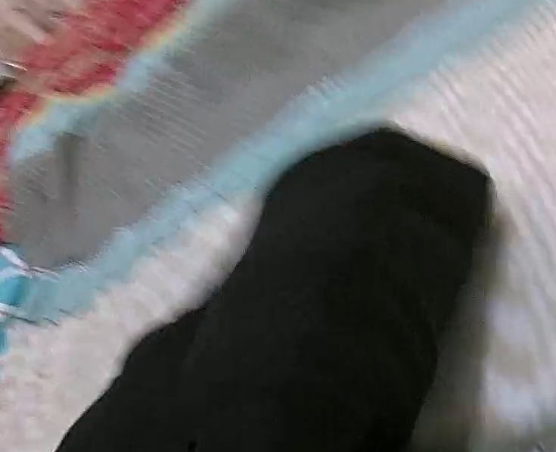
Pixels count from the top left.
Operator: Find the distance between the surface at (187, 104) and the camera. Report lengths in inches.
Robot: It's 29.1 in away.
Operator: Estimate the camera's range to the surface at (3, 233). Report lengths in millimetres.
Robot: Depth: 945 mm.
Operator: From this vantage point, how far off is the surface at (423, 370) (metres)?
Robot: It's about 0.150 m away.
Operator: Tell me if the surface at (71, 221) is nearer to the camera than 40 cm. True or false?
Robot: False.
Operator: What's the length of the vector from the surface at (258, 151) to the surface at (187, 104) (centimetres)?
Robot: Just about 23.8 cm.
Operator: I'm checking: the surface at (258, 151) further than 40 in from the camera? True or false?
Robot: False.
